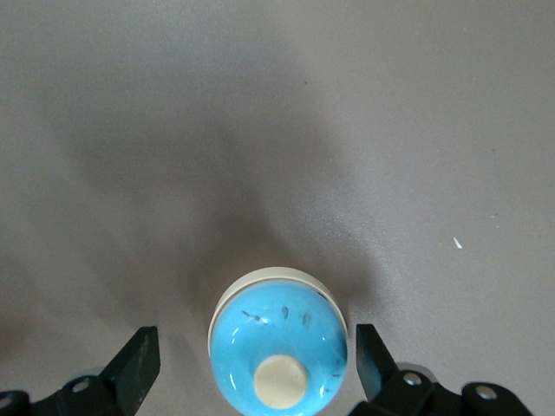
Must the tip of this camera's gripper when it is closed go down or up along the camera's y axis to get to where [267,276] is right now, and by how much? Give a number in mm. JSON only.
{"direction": "up", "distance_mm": 30}

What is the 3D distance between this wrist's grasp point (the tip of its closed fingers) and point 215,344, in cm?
3.4

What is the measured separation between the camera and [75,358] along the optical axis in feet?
0.528

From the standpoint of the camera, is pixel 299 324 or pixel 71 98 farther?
pixel 71 98

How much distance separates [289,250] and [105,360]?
0.104 meters

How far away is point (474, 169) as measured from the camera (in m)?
0.156

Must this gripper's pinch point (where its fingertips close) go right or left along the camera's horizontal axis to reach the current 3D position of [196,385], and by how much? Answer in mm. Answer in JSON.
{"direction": "left", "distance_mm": 30}

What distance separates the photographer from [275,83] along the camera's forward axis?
0.151m

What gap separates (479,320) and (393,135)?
0.100 metres

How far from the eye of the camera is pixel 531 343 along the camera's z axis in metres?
0.164

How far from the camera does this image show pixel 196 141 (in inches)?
6.00

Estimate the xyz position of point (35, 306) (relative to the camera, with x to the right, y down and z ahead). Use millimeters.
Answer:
(-116, 46, 158)

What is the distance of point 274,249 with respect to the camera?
158 millimetres

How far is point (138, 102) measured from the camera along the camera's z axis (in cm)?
15.0

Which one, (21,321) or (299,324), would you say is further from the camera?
(21,321)

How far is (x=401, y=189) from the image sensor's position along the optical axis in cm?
15.6

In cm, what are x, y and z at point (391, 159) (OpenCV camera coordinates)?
(5.2, -2.3, 15.5)

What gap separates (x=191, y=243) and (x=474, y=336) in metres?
0.145

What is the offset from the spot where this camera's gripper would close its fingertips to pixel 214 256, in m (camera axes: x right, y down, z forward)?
(-0.020, -0.038, -0.006)

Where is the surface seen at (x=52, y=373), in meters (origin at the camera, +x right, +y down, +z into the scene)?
(-0.110, 0.080, 0.162)

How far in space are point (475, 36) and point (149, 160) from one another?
0.519ft

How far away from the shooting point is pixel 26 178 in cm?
15.2

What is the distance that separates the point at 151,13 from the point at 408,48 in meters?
0.115

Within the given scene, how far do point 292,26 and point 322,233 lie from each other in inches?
3.72

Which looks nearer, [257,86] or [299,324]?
[299,324]
